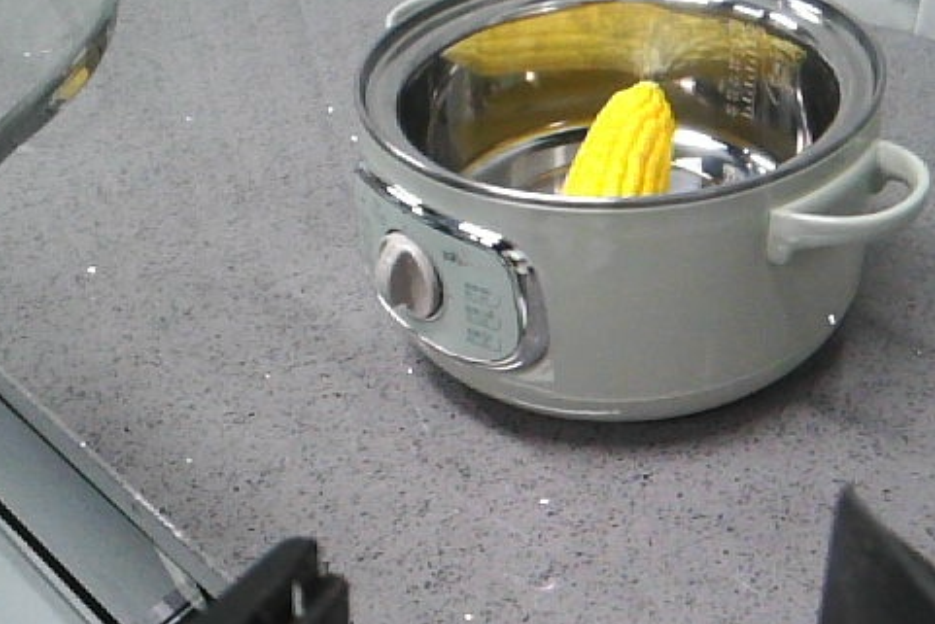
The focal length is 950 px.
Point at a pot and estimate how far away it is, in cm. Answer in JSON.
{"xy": [657, 306], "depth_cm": 37.9}
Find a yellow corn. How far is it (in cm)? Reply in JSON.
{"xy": [624, 156], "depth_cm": 46.1}
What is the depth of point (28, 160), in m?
0.671
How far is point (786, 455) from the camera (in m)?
0.433
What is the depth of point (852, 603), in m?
0.104
